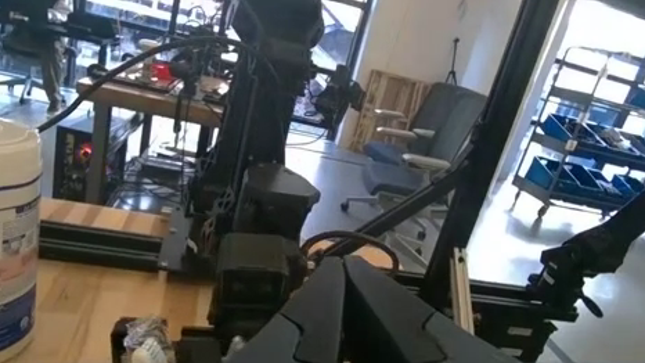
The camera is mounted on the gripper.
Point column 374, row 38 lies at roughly 4.61 metres from the camera.
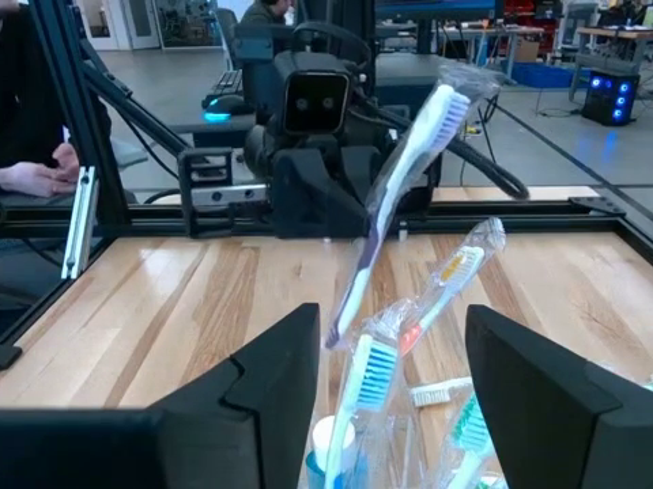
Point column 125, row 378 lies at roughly 0.40 metres from the camera.
